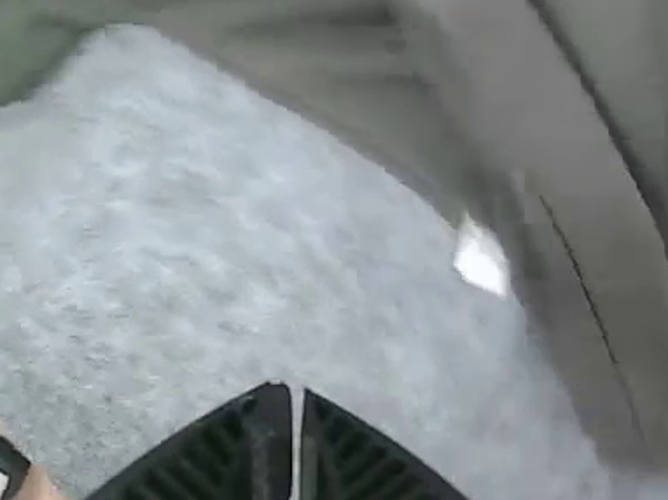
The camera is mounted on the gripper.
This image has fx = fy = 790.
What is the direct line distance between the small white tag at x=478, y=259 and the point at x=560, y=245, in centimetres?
about 2.3 cm
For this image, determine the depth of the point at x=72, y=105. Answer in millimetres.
about 207 mm
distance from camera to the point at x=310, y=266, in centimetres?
about 22.4 cm
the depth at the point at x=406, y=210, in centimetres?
about 21.8 cm
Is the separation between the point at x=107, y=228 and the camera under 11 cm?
nope
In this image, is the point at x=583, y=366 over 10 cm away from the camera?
yep
